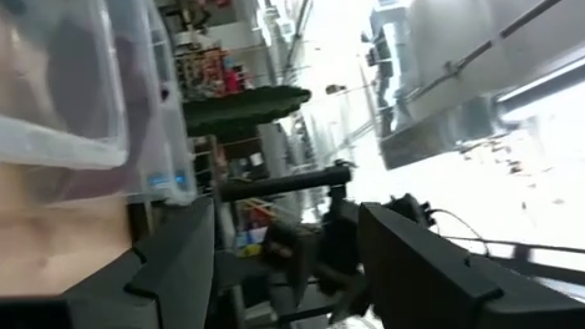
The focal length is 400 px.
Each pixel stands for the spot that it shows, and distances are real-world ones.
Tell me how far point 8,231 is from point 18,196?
34 millimetres

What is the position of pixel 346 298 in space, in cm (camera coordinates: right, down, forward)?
(6.0, 15.1, 47.0)

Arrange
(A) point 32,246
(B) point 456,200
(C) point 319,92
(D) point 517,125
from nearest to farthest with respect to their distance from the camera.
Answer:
(A) point 32,246 → (D) point 517,125 → (B) point 456,200 → (C) point 319,92

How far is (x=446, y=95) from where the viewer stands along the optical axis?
374.5cm

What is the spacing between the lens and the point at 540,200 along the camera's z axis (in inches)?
113.41

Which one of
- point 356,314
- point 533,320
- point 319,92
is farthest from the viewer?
point 319,92

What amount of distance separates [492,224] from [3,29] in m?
3.535

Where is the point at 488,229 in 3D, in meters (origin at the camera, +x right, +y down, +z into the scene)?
(1.547, 0.516, 3.373)

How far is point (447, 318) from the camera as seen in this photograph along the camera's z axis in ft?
0.230

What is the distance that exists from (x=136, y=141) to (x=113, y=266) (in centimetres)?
32.9

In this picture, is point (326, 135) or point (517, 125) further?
point (326, 135)

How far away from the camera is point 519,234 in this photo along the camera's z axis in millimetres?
3084

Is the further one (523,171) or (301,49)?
(301,49)

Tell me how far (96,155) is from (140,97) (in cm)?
20.7

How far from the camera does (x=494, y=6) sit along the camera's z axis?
9.781 feet

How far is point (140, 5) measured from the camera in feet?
1.385

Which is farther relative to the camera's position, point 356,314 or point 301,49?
point 301,49

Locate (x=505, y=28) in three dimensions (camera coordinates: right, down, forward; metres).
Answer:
(1.487, -0.957, 2.916)

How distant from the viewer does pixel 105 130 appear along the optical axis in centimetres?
23.8

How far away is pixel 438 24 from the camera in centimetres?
364.3

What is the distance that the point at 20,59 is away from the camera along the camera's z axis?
0.353 m

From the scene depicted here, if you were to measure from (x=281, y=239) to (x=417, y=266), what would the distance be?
0.470 metres

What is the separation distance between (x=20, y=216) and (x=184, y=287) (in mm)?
313
